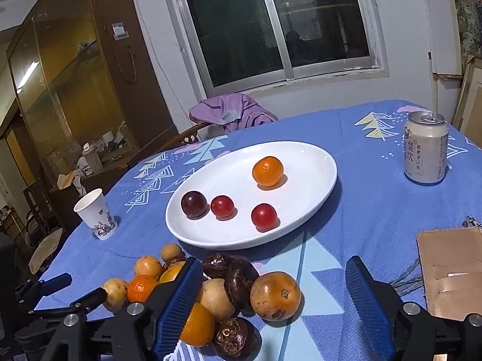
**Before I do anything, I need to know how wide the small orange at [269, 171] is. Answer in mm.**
The small orange at [269, 171]: about 45 mm.

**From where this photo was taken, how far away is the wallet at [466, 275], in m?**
0.164 m from the camera.

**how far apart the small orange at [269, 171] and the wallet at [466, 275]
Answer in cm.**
About 28.4 cm.

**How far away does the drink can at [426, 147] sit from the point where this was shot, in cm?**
Around 26.2 cm.

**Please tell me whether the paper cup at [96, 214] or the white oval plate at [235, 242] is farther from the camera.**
The paper cup is farther.

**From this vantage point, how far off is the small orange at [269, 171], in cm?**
Estimated at 35.1 cm.

